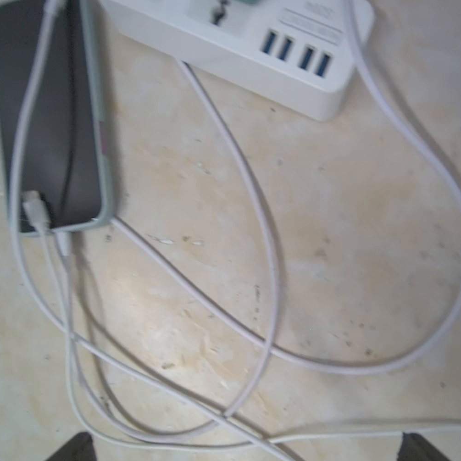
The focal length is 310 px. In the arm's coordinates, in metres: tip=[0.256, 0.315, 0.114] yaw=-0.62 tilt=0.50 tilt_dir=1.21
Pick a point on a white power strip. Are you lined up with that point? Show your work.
White power strip: at (274, 45)
Spot straight below the gripper: (273, 349)
Offset right in the picture: about 0.001 m
Offset up in the picture: about 0.158 m
Picture right, in the arm's axes = (cos(yaw), sin(yaw)) = (cos(-0.62), sin(-0.62)) = (0.814, -0.581)
Picture up, in the arm's axes = (-sin(yaw), cos(yaw)) = (0.581, 0.814)
Move = offset right * picture right + offset up * picture up = 0.001 * (0.814, -0.581) + 0.158 * (0.581, 0.814) = (0.093, 0.128) m
Target = tip + move = (0.256, 0.315) + (0.093, 0.128) = (0.349, 0.443) m
Length of the move = sqrt(0.093^2 + 0.128^2) = 0.158 m
Lined up (within 0.02 m)? 0.158 >= 0.02, so no
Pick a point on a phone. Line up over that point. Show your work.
Phone: at (66, 169)
Spot straight below the gripper: (273, 349)
Offset right in the picture: about -0.136 m
Offset up in the picture: about 0.107 m
Picture right, in the arm's axes = (cos(yaw), sin(yaw)) = (cos(-0.62), sin(-0.62)) = (0.814, -0.581)
Picture up, in the arm's axes = (-sin(yaw), cos(yaw)) = (0.581, 0.814)
Move = offset right * picture right + offset up * picture up = -0.136 * (0.814, -0.581) + 0.107 * (0.581, 0.814) = (-0.049, 0.166) m
Target = tip + move = (0.256, 0.315) + (-0.049, 0.166) = (0.207, 0.481) m
Length of the move = sqrt((-0.049)^2 + 0.166^2) = 0.173 m
Lined up before the move (within 0.02 m)? 0.173 >= 0.02, so no
